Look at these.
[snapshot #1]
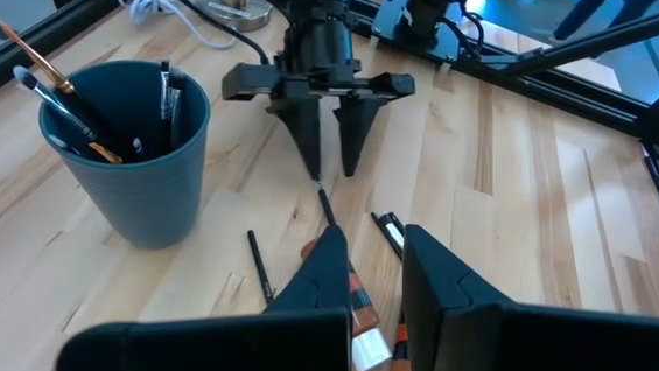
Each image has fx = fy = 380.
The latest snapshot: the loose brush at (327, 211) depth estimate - 34.6cm
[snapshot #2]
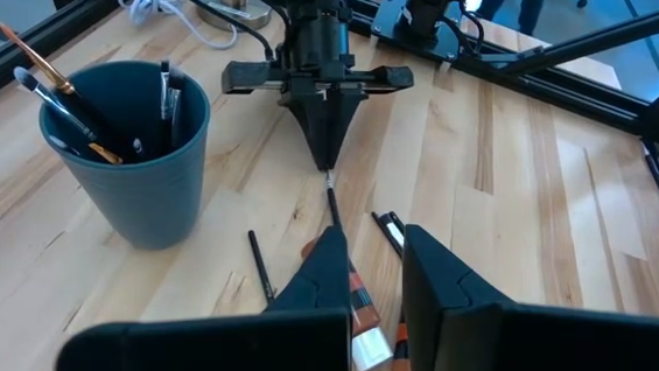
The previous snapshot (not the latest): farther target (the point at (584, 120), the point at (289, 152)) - the point at (584, 120)
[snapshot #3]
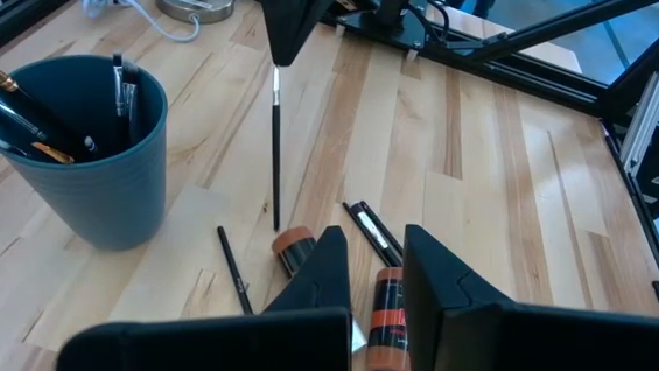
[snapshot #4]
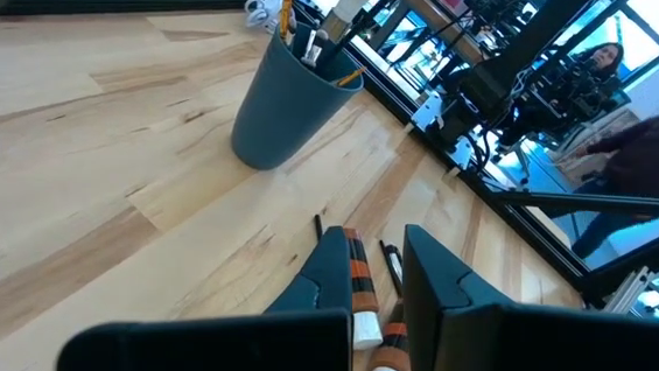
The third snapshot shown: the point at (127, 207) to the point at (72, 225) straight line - 4.0cm
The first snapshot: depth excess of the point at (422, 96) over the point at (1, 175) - 18.3cm
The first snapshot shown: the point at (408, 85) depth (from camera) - 36.7cm
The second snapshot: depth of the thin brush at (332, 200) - 35.4cm
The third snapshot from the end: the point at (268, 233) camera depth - 32.3cm
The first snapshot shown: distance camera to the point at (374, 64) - 50.5cm
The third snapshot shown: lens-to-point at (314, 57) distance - 48.1cm
